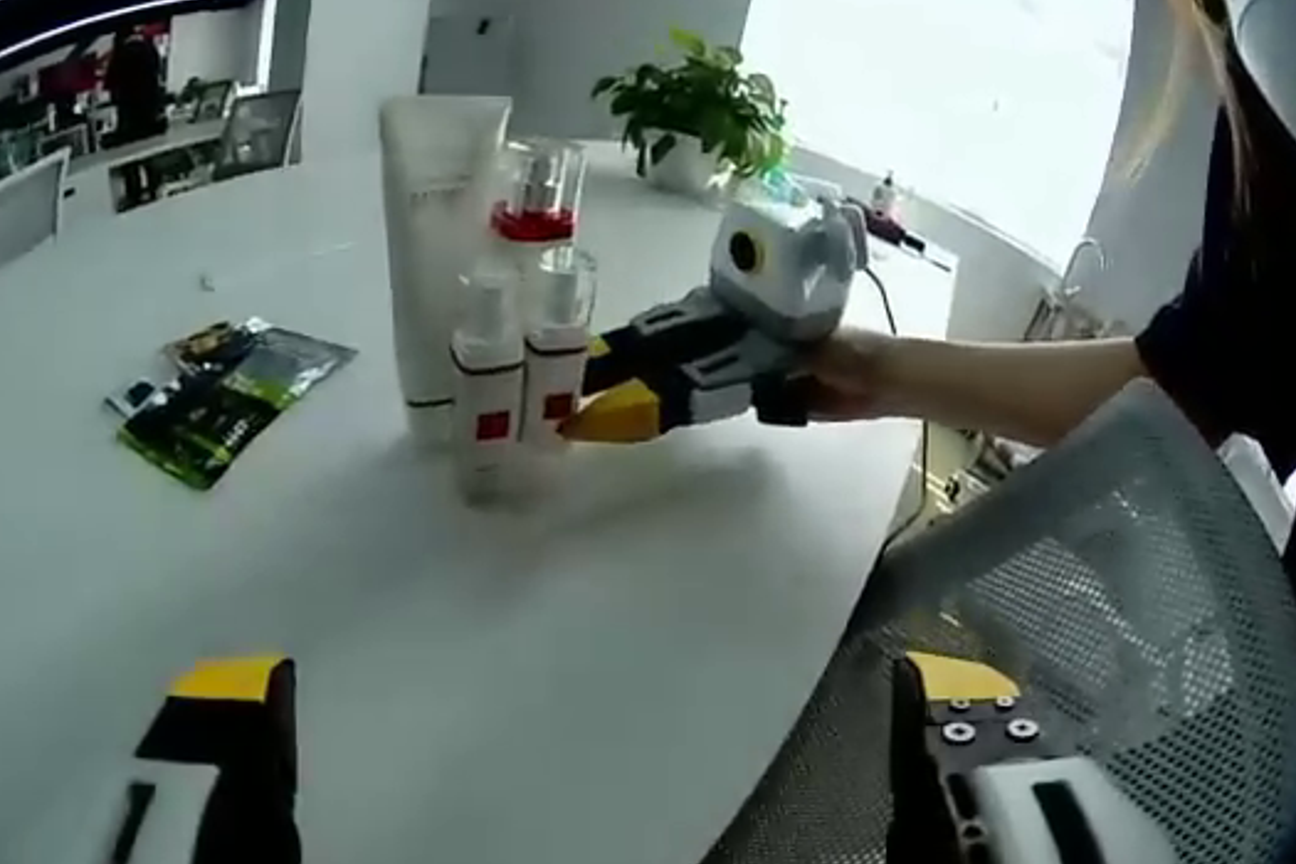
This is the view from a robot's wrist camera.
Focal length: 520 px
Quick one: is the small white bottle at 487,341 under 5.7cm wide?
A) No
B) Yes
B
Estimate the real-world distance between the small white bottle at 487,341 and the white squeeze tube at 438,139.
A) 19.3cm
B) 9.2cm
B
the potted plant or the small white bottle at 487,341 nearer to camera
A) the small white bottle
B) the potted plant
A
